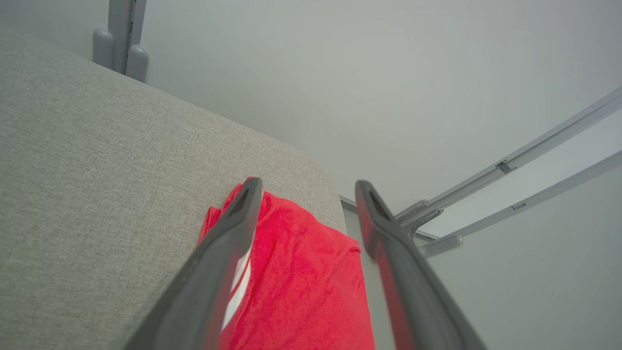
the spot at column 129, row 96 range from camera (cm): 25.6
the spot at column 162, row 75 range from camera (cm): 54.8
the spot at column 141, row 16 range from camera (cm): 45.2
